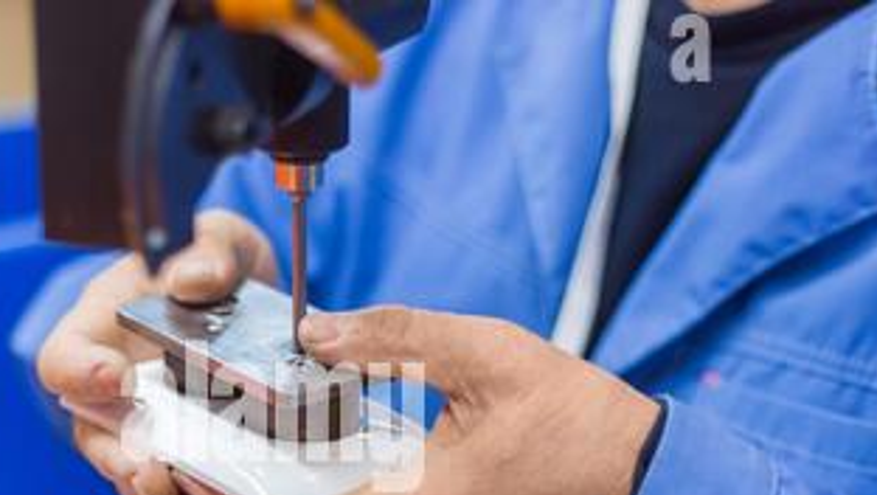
What's the range from the camera to the metal part near x=251, y=364 (metres)? A rough figure will do. Just the number.
Answer:
0.94
Please tell me the depth of the metal screwdriver shaft near x=299, y=251 as seen from the camera. (in metres) A rough figure will do. Just the number.
Answer:
0.94
Not the pixel distance, the real one: how far is the metal screwdriver shaft near x=299, y=251 from the metal part near x=251, y=364 (metres)? A rough figure will do. Just the number.
Answer:
0.05
how far away is the surface at x=737, y=80 from the camera in this shot
(in metres) A rough figure will do. Just the number.
Answer:
1.11
camera to the surface at x=245, y=381 distance pls
(in metres) A rough figure will do. Just the number.
Answer:
0.94
